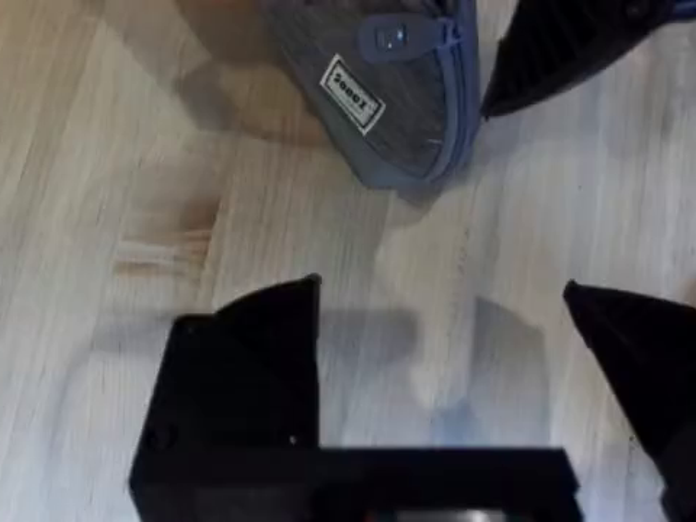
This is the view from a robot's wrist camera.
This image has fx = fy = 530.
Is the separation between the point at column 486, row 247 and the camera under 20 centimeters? No.
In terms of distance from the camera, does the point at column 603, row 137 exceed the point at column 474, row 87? Yes.
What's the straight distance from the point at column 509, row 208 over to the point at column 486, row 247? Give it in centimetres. 2.8 centimeters.
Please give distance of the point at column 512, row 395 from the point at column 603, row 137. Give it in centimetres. 16.7 centimeters.
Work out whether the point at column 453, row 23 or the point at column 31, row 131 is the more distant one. The point at column 31, row 131.
